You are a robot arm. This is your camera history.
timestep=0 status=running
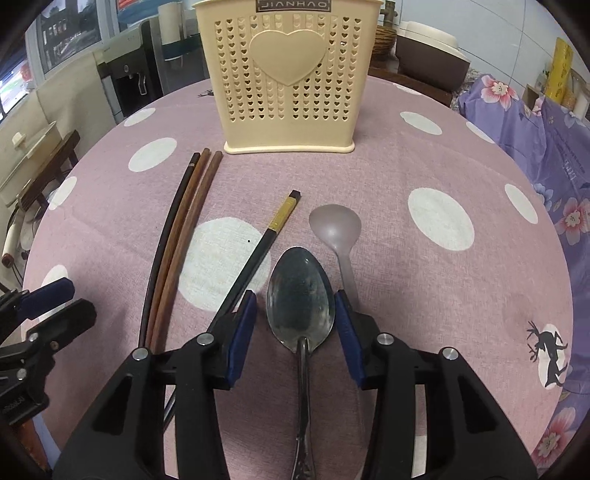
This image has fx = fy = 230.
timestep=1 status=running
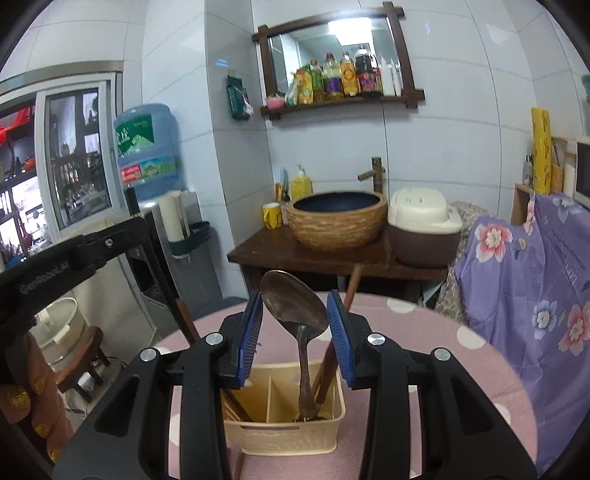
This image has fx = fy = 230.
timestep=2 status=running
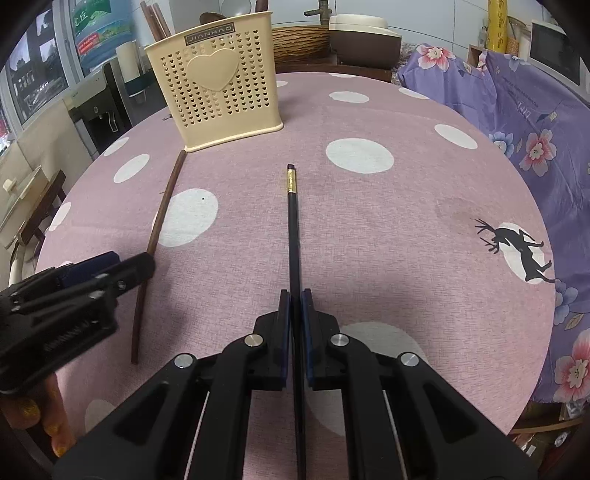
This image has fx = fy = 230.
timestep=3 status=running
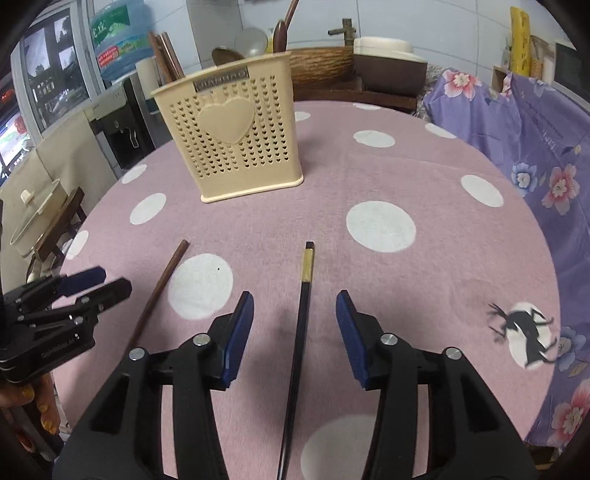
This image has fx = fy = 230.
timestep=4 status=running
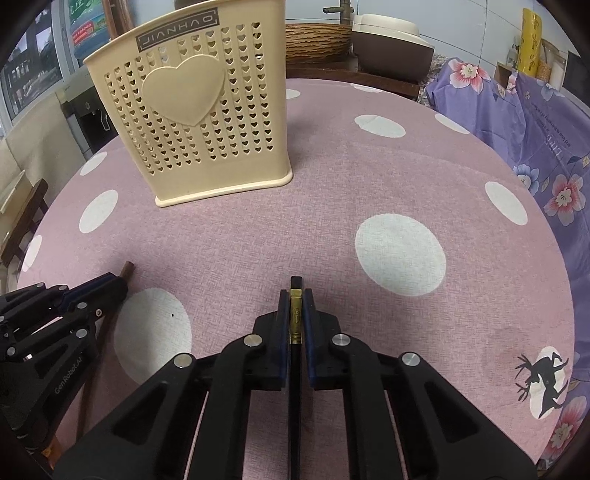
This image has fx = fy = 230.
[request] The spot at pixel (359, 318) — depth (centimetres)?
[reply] 12.2 cm.
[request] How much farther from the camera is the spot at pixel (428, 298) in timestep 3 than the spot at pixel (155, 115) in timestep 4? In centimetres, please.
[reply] 3.7 cm.
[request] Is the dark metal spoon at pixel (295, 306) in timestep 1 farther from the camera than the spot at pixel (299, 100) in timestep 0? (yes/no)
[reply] No.
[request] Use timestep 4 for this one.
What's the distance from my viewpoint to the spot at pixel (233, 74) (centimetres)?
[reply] 10.9 cm.
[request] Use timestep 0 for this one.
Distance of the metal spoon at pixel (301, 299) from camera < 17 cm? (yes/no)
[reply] Yes.
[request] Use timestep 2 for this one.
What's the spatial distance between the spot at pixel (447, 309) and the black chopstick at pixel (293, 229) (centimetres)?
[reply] 12.0 cm.
